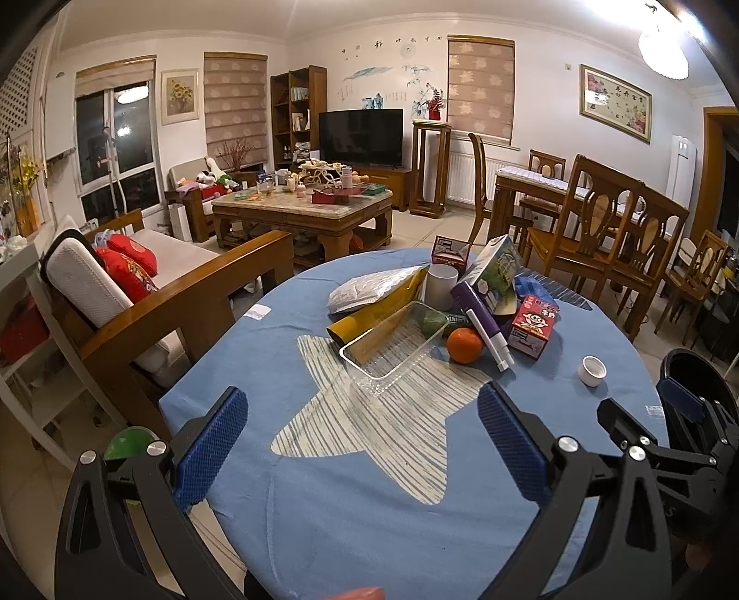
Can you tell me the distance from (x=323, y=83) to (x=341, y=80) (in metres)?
0.268

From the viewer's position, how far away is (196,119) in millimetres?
2561

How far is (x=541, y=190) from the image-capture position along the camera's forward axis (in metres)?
1.421

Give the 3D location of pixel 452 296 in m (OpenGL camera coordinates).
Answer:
(0.101, 0.014, -0.306)

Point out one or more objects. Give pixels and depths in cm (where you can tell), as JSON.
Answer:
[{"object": "white cup", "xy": [441, 286], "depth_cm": 33.2}, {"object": "green wrapper", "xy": [432, 319], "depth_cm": 31.2}, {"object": "silvery crinkled bag", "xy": [370, 289], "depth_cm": 31.9}, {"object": "pale striped star", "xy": [384, 416], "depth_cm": 23.6}, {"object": "yellow foil pouch", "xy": [370, 316], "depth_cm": 30.4}, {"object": "clear ribbed plastic tray", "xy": [393, 344]}]

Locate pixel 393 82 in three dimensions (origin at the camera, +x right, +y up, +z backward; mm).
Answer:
(409, 2938, -2824)

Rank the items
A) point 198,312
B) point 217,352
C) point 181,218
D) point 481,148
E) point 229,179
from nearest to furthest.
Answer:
point 217,352 < point 198,312 < point 481,148 < point 181,218 < point 229,179

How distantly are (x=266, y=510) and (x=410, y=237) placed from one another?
2.578 meters

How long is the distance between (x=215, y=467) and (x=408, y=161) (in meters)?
3.628

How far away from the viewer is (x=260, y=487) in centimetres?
17.4

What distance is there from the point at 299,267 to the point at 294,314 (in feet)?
5.657

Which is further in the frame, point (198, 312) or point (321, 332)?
point (198, 312)

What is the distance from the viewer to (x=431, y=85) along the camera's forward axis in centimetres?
264.8

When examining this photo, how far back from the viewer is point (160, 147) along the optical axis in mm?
2329

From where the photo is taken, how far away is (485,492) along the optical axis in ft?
0.558

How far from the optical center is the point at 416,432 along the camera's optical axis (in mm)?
222

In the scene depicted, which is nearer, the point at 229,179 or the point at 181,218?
the point at 181,218

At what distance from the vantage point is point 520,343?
288 mm
